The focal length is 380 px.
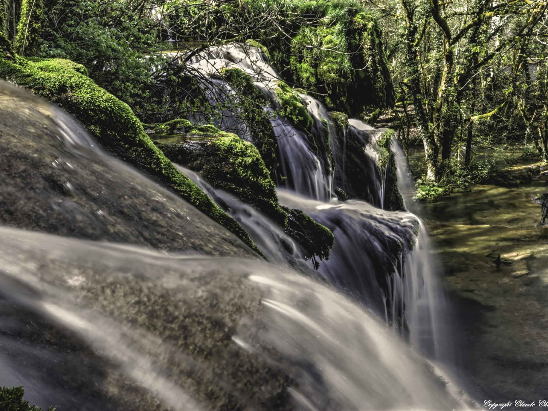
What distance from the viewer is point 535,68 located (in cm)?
2705

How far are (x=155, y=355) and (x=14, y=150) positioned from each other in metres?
1.54

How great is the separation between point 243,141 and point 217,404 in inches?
125

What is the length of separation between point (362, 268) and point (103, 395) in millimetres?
4601

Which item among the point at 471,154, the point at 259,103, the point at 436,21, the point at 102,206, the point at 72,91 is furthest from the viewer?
the point at 471,154

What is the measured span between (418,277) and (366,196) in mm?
2656

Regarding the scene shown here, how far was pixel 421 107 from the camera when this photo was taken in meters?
16.9

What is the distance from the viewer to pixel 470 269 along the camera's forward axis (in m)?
10.1

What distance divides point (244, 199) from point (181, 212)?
1.32 m

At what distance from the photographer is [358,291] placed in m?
5.18

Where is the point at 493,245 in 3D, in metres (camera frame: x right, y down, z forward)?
(6.47, 1.18, 11.42)

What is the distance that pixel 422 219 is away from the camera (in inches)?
552

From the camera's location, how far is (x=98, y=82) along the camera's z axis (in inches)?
202

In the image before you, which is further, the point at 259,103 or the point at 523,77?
the point at 523,77

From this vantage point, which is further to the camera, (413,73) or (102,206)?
(413,73)

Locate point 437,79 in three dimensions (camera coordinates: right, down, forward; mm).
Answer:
(8519, -6537, 20075)

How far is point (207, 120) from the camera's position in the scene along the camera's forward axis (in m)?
6.27

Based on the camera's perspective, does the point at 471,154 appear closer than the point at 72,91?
No

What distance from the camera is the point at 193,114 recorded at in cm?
633

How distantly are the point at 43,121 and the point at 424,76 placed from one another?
19.3 m

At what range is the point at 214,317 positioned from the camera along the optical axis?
174 cm

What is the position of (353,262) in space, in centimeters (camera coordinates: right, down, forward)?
(113, 82, 550)

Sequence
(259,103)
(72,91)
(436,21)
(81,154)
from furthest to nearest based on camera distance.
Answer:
(436,21), (259,103), (72,91), (81,154)
